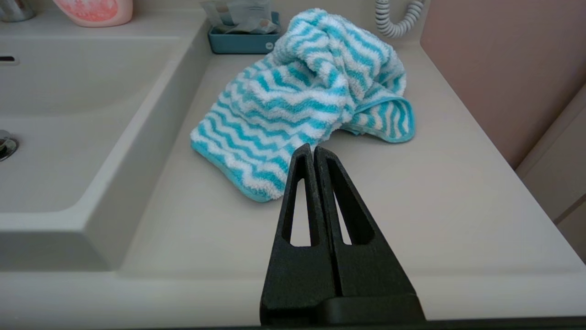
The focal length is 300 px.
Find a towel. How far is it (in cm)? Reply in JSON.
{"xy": [324, 86], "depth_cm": 27.1}
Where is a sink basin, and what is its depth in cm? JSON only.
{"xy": [98, 84], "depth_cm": 42.8}
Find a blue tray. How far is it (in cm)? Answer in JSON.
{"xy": [229, 44], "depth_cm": 45.2}
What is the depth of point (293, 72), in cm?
28.9
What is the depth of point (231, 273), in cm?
23.0
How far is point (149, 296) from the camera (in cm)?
21.0
